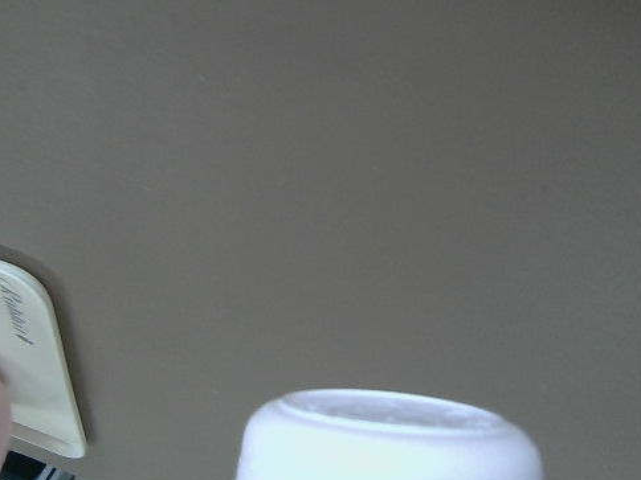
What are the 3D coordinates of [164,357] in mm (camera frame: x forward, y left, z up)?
(505, 127, -96)

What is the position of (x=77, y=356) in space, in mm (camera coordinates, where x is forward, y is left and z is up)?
(546, 215, -103)

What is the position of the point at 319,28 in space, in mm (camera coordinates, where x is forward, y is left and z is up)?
(273, 0, 95)

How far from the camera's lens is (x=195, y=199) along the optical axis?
0.370m

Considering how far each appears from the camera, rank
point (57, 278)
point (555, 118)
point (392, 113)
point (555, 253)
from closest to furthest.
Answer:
point (555, 118), point (392, 113), point (555, 253), point (57, 278)

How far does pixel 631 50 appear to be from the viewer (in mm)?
242

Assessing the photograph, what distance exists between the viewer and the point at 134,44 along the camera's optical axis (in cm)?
30.7

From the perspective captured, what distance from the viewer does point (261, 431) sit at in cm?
11.4

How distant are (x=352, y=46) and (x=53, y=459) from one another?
0.661m

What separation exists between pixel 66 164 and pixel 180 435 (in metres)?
0.314

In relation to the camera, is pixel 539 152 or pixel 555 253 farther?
pixel 555 253

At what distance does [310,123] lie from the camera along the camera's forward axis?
0.309 m

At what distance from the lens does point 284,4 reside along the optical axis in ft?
0.887

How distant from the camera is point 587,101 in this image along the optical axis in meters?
0.261

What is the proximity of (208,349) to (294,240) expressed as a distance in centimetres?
15.4

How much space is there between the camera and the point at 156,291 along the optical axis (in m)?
0.445

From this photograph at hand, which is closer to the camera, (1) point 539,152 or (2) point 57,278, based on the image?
(1) point 539,152

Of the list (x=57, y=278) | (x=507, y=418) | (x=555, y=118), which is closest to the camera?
(x=555, y=118)

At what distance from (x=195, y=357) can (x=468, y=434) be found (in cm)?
40.8

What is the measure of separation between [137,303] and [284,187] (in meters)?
0.185

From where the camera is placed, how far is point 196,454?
0.606 meters

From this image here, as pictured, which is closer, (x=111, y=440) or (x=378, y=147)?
(x=378, y=147)

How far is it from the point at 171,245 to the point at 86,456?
40.9 centimetres
